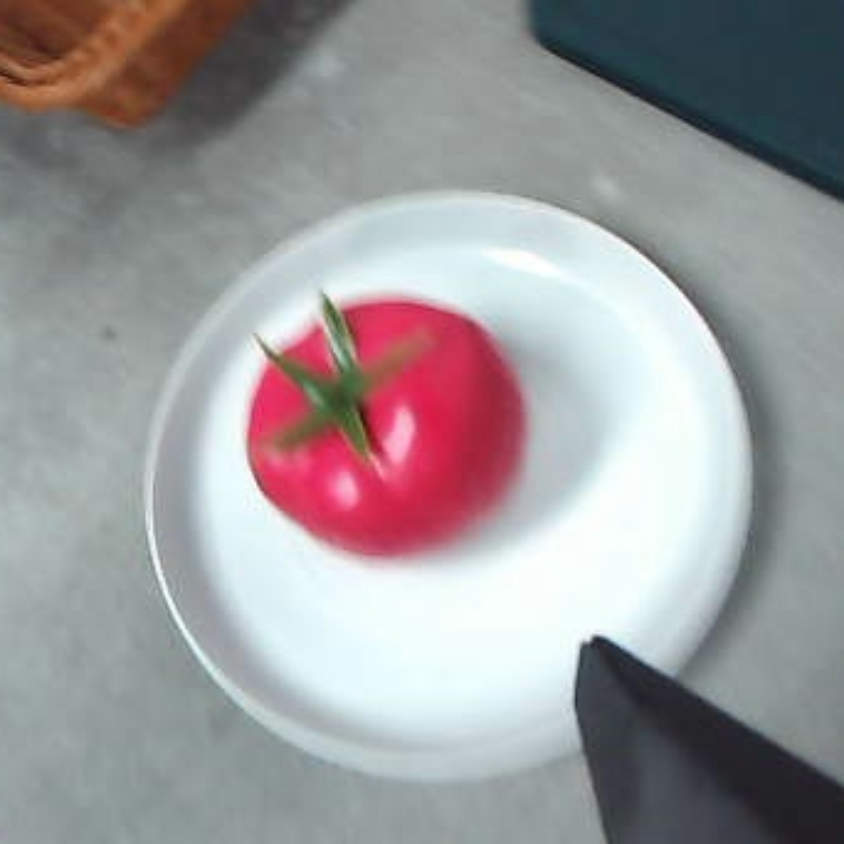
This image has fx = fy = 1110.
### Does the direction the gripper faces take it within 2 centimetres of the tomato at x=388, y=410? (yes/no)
No.

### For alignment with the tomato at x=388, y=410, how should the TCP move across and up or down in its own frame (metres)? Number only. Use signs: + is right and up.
0.033, -0.036

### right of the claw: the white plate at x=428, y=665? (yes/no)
Yes.

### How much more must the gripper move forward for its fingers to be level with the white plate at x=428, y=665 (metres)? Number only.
0.178

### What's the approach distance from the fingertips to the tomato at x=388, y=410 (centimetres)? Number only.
17.2

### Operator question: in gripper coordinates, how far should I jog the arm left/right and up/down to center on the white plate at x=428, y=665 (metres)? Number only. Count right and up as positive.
0.048, -0.119

